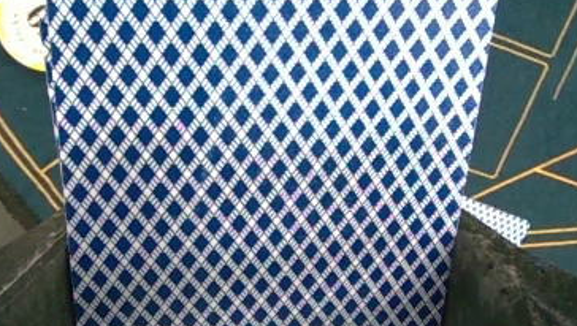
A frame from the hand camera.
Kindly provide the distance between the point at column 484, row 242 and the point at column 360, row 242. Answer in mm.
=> That's roughly 19 mm.
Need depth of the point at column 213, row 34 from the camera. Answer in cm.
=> 9.3 cm from the camera.
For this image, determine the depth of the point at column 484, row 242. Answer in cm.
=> I'd say 10.8 cm.
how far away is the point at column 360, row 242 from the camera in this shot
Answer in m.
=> 0.112 m from the camera.
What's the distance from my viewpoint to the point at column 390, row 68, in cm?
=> About 9.8 cm from the camera.
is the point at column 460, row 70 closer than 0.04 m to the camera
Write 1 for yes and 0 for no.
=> 0
